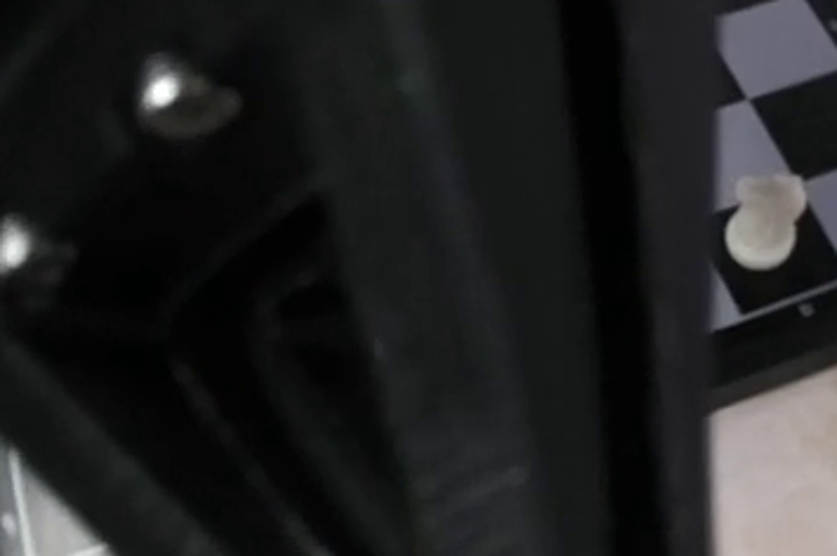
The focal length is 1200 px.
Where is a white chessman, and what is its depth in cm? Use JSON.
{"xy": [769, 203], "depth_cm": 29.4}
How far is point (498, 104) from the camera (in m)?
0.074
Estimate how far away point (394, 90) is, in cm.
6.9
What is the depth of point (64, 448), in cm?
8.9
